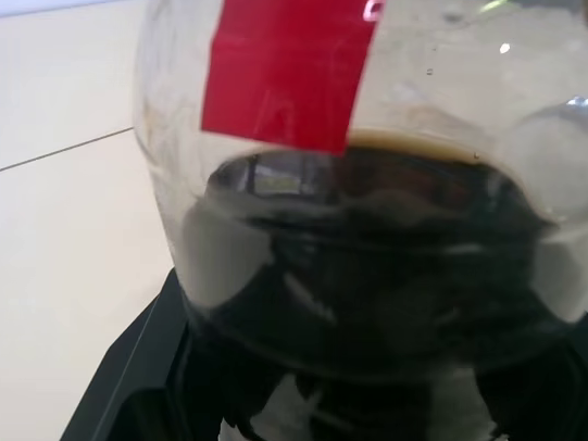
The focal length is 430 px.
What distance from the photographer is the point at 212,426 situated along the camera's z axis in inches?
2.81

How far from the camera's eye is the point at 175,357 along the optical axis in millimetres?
64

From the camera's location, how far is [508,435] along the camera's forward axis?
0.244 feet

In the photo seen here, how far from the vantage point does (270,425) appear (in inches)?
2.65

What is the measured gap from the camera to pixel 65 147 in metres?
0.25

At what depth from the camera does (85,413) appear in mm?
61
